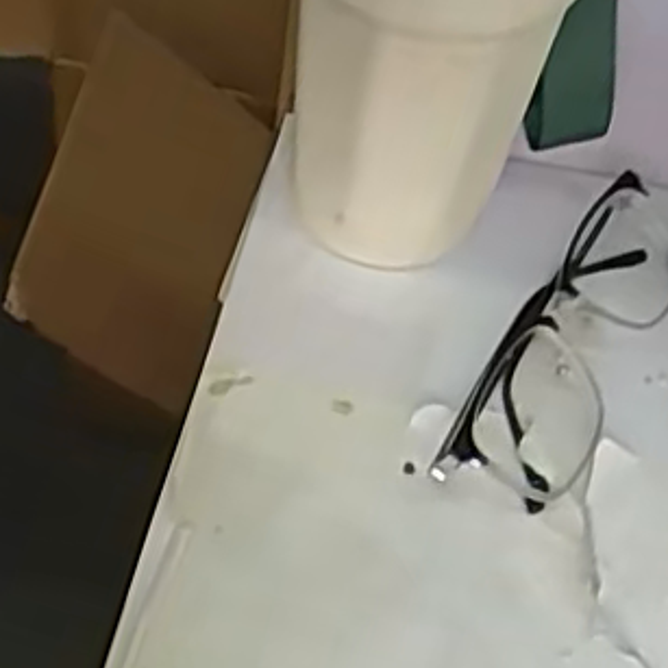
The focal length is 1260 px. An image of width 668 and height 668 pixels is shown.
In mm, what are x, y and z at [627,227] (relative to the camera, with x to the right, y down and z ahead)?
(103, -38, 451)

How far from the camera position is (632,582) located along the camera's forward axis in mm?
366

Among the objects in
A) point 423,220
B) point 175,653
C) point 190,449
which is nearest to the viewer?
point 175,653

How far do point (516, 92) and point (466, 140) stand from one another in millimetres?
25

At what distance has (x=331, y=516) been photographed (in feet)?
1.214

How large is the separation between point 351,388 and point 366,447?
0.021m

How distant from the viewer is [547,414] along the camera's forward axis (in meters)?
0.398

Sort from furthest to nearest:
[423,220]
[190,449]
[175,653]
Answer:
[423,220] → [190,449] → [175,653]

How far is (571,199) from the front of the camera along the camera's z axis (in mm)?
465

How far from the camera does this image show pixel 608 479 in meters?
0.387

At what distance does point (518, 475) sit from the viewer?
14.93 inches

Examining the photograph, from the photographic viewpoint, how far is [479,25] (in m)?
0.348

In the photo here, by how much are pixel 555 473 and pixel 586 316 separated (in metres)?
0.064

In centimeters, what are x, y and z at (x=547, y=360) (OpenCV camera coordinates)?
(6.8, 0.8, 40.6)

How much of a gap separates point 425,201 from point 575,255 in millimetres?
59

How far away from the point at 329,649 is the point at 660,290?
190 mm

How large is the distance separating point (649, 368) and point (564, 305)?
36mm

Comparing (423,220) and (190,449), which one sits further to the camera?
(423,220)

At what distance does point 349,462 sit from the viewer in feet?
1.260

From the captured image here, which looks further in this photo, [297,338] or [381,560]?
[297,338]

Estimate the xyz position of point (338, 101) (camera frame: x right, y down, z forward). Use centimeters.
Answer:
(0.1, -7.1, 38.7)

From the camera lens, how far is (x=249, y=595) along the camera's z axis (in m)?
0.349

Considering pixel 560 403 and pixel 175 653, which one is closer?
pixel 175 653
